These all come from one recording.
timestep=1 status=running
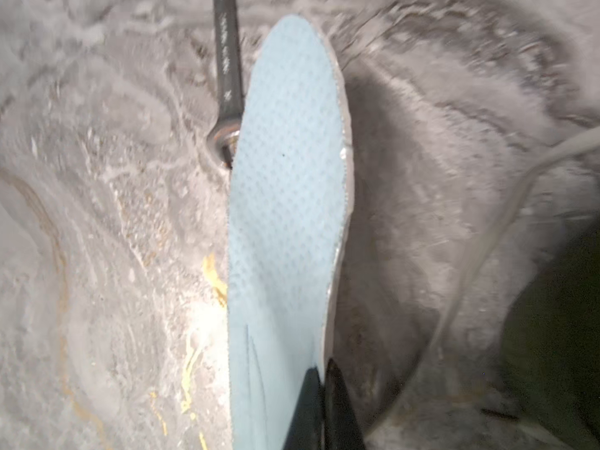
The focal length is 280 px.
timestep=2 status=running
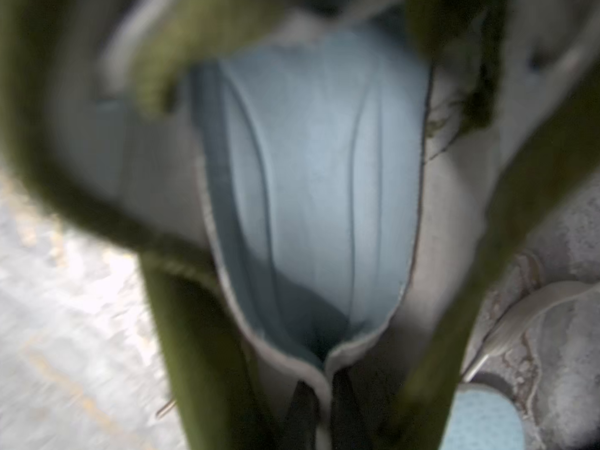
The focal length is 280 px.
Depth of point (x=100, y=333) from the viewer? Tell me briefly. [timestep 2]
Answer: Looks like 116 mm.
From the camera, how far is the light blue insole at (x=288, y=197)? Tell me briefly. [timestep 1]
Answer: About 126 mm.
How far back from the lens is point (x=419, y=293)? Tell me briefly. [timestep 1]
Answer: Somewhere near 138 mm.
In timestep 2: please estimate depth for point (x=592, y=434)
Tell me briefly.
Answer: Depth: 139 mm.
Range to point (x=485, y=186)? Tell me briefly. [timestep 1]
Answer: Roughly 142 mm.
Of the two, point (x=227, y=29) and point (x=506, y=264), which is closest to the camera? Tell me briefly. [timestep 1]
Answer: It looks like point (x=506, y=264) is nearer.
